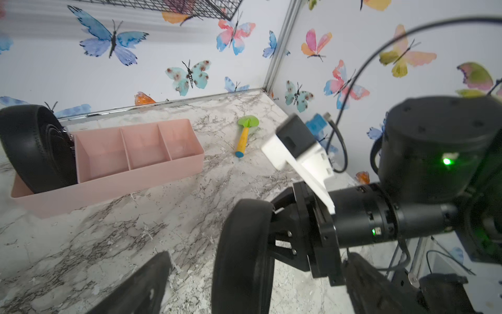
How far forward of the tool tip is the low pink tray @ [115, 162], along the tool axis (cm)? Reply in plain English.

Counting only the direction the gripper points, the low pink tray is ahead of the jaw tips by 28.4 centimetres.

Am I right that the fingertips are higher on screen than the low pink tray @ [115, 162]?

No.

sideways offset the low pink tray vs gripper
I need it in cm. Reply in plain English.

Measured sideways from the fingers, the position of the low pink tray is 30.6 centimetres to the left.

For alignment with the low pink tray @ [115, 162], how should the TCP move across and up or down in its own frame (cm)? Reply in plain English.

The sideways and vertical offset from the gripper's axis to the low pink tray @ [115, 162] is 30.6 centimetres to the left and 9.4 centimetres down.

